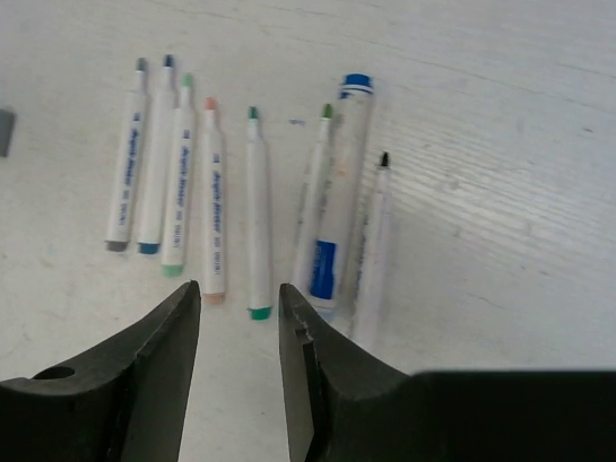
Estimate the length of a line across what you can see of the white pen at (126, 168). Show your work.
True size: about 11.2 cm
Edge pixels: (116, 251), (140, 58)
Size in pixels = sqrt((140 - 116)^2 + (251 - 58)^2) = 194 px
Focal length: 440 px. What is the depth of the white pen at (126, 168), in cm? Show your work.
Depth = focal length * true size / size in pixels = 440 * 11.2 / 194 = 25.4 cm
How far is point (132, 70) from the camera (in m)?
0.26
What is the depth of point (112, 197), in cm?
25.6
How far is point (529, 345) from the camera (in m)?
0.20
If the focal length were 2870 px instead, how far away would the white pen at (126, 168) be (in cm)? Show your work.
Depth = focal length * true size / size in pixels = 2870 * 11.2 / 194 = 165.7 cm
